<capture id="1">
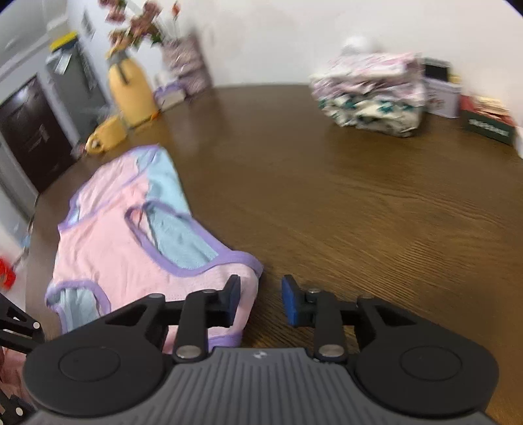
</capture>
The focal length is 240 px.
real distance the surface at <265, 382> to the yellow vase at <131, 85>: 0.891 meters.
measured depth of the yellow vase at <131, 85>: 0.641 meters.
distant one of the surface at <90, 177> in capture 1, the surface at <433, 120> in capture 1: The surface at <90, 177> in capture 1.
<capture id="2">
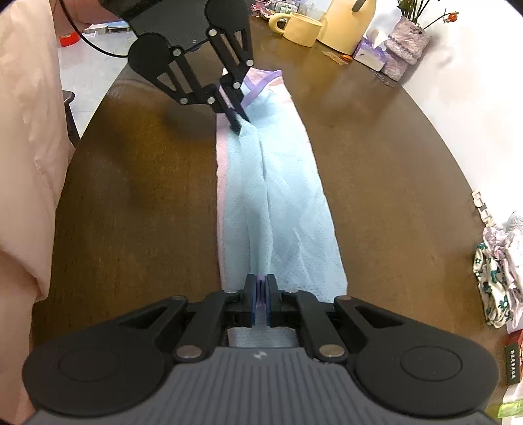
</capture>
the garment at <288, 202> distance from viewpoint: 0.235 meters.
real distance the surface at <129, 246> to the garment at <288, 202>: 0.152 meters.
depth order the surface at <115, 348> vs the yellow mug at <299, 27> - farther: The yellow mug at <299, 27>.
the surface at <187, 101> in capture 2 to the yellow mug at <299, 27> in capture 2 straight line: 0.514 meters.
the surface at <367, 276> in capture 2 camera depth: 0.243 meters.
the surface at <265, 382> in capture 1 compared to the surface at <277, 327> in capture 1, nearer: The surface at <265, 382> in capture 1.
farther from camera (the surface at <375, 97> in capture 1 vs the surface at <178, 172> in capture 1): The surface at <178, 172> in capture 1.
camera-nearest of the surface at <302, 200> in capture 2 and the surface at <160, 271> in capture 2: The surface at <160, 271> in capture 2.
